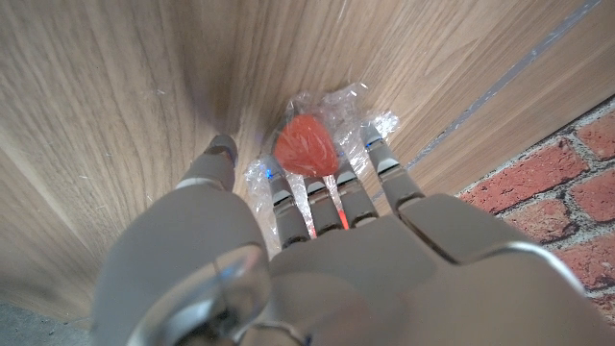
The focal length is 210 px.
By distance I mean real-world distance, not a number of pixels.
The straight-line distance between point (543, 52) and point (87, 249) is 46.7 centimetres.
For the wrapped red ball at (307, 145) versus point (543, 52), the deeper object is point (543, 52).
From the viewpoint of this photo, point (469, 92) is 20.4 centimetres away.
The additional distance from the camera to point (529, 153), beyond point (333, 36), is 25.3 centimetres.
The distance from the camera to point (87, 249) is 22.0 centimetres.
